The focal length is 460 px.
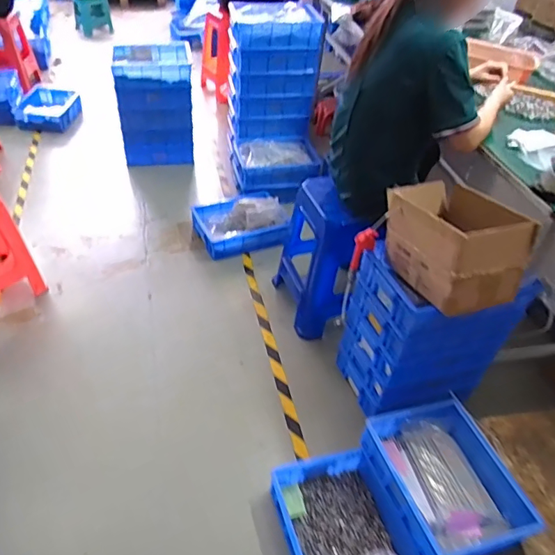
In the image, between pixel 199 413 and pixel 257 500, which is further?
pixel 199 413

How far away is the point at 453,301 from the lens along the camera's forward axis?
3.787 feet

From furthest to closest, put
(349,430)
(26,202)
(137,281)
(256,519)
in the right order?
(26,202), (137,281), (349,430), (256,519)

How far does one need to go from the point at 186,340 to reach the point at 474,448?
1.039 metres

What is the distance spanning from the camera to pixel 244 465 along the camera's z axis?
132.0cm

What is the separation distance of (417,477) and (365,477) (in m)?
0.146

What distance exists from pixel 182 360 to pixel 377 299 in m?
0.736

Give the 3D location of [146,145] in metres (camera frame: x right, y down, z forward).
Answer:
(-0.687, -0.660, 2.534)

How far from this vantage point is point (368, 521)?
1.199 meters

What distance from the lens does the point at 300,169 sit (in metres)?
2.303

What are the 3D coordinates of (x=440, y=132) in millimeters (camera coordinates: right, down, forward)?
(413, -354, 1317)

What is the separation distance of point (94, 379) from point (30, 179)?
143.3 cm

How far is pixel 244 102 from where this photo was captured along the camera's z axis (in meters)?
2.368

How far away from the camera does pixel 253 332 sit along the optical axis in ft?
5.848

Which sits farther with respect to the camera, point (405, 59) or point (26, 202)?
point (26, 202)

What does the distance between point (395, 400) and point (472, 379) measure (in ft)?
0.931

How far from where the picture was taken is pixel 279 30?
7.256 feet

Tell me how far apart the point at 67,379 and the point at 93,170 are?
1.566 meters

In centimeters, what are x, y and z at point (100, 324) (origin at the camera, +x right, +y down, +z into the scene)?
(-69.2, 19.1, 176.1)

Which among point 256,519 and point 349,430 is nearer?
point 256,519

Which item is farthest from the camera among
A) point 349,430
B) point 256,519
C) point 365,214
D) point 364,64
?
point 349,430

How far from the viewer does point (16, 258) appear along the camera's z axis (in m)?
1.733

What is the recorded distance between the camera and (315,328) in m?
1.754
